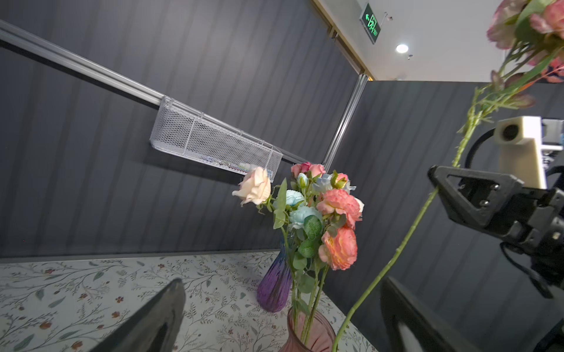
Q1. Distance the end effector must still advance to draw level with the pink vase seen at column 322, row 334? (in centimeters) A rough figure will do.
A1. 15 cm

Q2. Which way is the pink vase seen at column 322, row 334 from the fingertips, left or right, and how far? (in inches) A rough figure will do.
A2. right 3 in

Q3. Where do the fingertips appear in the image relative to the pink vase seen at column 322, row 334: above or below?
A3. above

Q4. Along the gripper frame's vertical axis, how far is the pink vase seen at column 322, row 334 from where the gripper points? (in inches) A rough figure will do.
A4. down 13 in

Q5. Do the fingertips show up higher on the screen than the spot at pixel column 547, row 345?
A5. yes

